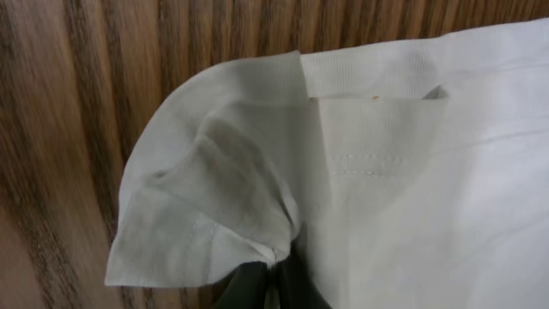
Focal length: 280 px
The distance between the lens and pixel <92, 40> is 6.3 centimetres.
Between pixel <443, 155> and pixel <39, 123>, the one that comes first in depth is pixel <39, 123>.
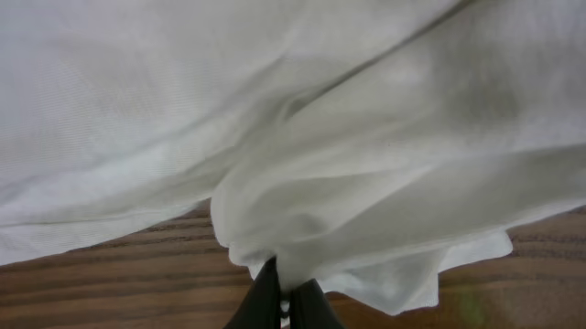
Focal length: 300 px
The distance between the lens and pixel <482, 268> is 13.1 centimetres.
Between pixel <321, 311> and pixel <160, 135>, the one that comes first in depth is pixel <321, 311>.
